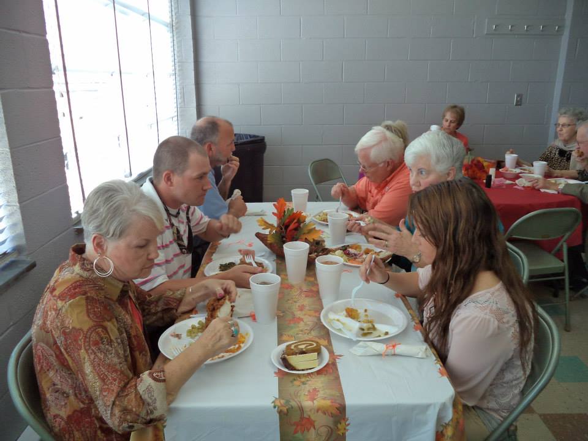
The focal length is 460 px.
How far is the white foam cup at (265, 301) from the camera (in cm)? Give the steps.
Endpoints: (265, 272), (265, 323)
True size ≈ 16.0 cm
Apparent size = 323 − 272 = 51 px
Distance = focal length × true size / apparent size = 460 × 16.0 / 51 = 144.3 cm
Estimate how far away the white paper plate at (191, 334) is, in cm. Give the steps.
Endpoints: (161, 334), (251, 343)
True size ≈ 26.9 cm
Apparent size = √((251 − 161)² + (343 − 334)²) = 90 px
Distance = focal length × true size / apparent size = 460 × 26.9 / 90 = 137.5 cm
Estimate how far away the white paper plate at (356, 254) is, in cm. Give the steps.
Endpoints: (329, 253), (391, 256)
True size ≈ 27.1 cm
Apparent size = √((391 − 329)² + (256 − 253)²) = 62 px
Distance = focal length × true size / apparent size = 460 × 27.1 / 62 = 201.1 cm
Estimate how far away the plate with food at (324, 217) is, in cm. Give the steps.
Endpoints: (313, 219), (352, 211)
True size ≈ 23.0 cm
Apparent size = √((352 − 313)² + (219 − 211)²) = 40 px
Distance = focal length × true size / apparent size = 460 × 23.0 / 40 = 264.5 cm
